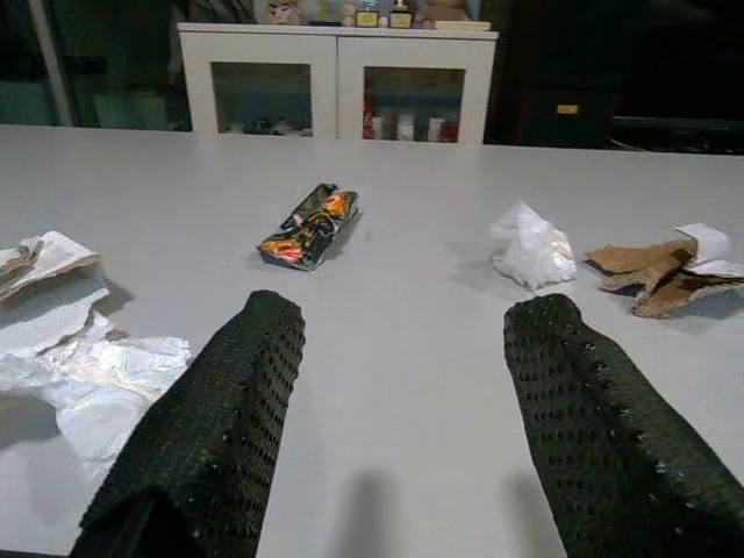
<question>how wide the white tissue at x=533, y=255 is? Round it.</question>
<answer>6 centimeters</answer>
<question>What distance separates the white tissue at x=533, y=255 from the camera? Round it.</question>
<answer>30 centimeters</answer>
